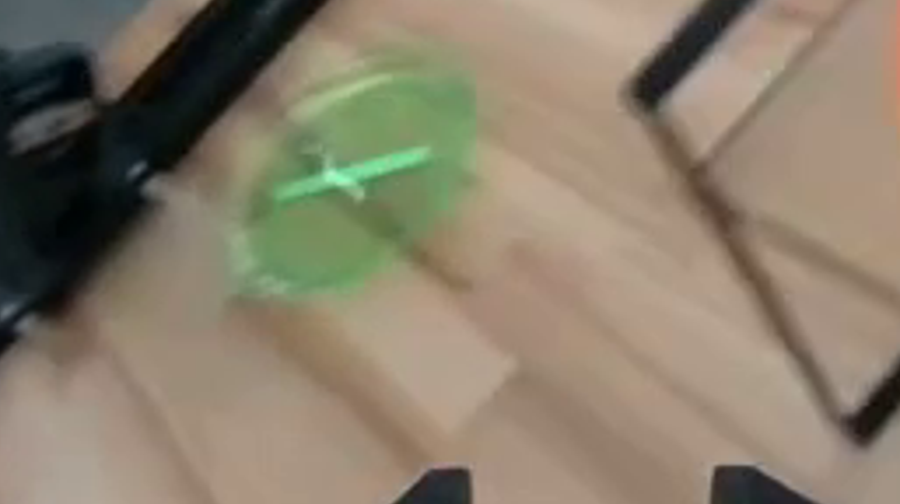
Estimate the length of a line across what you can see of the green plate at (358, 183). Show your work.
Actual span ≈ 14.3 cm
Edge pixels: (294, 295), (430, 63)
Apparent span = √((430 − 294)² + (295 − 63)²) = 269 px
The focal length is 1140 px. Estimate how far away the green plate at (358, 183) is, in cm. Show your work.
Depth = focal length × actual span ÷ apparent span = 1140 × 14.3 ÷ 269 = 60.6 cm
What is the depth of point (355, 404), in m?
0.493
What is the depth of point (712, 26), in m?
0.238
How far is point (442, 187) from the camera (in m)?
0.539
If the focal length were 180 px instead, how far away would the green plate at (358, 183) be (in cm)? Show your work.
Depth = focal length × actual span ÷ apparent span = 180 × 14.3 ÷ 269 = 9.6 cm
